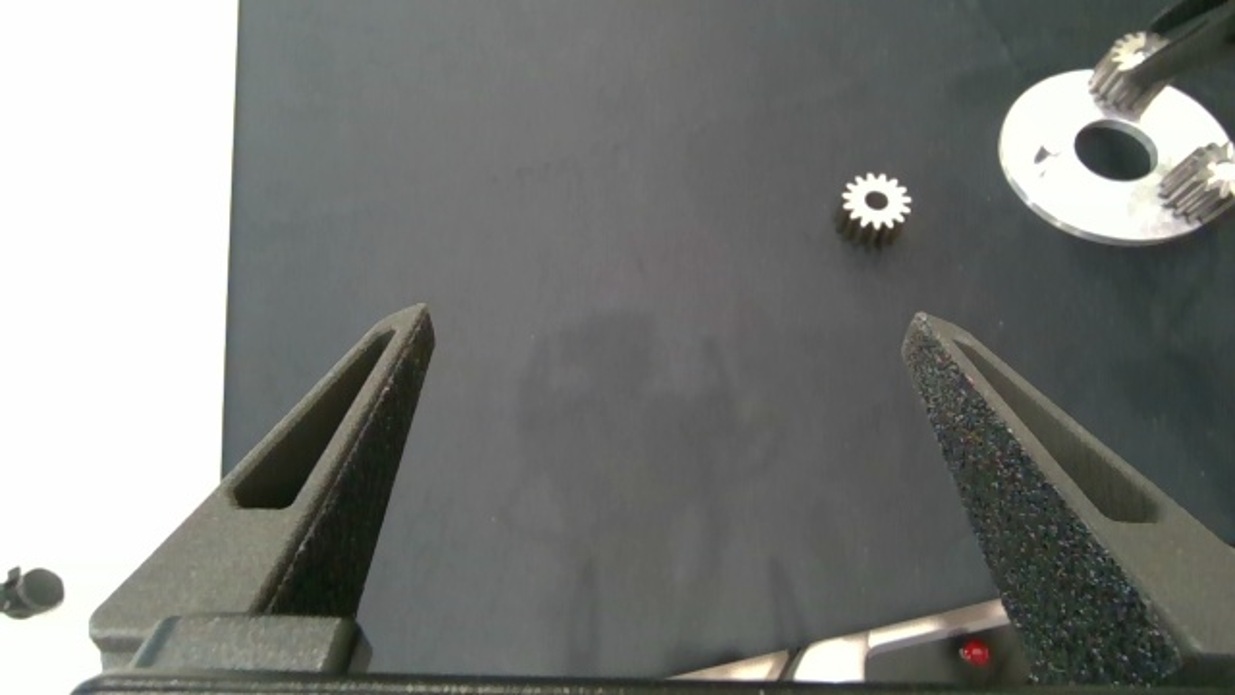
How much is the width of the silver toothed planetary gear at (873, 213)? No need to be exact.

About 4 cm across.

